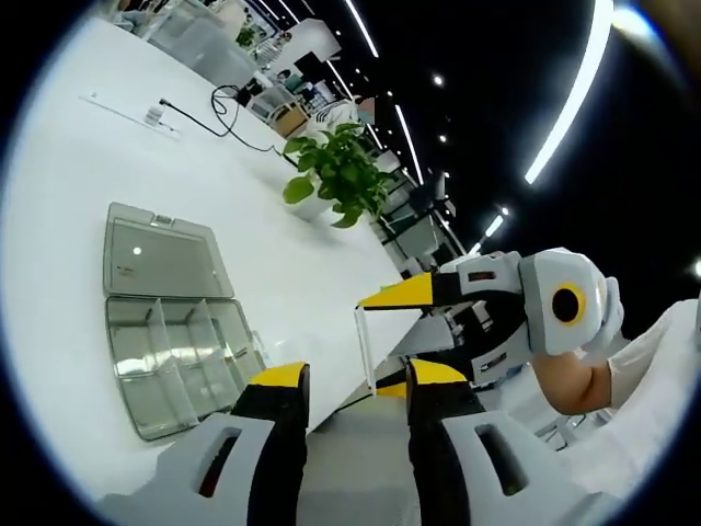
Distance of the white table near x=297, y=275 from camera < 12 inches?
No
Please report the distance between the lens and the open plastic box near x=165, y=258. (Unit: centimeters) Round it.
20
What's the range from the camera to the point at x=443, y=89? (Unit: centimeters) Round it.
298
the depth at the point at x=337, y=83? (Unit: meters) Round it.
4.35
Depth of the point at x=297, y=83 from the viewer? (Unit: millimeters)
2779
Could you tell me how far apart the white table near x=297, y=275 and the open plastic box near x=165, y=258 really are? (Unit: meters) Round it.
0.31
